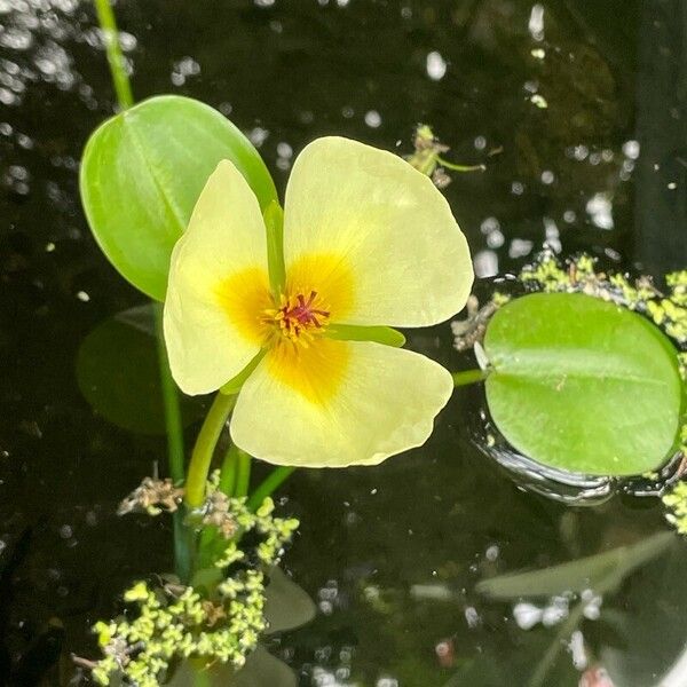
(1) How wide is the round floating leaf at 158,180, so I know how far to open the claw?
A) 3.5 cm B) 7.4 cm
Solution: A
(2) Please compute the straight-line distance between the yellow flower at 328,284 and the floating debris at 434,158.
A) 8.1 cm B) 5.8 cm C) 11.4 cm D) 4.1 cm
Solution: A
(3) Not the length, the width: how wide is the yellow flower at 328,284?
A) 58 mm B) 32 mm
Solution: A
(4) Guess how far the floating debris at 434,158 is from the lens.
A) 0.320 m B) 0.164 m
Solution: A
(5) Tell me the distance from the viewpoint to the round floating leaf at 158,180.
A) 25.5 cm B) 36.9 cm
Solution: A
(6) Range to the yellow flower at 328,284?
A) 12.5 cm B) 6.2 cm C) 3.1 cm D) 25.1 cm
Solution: D
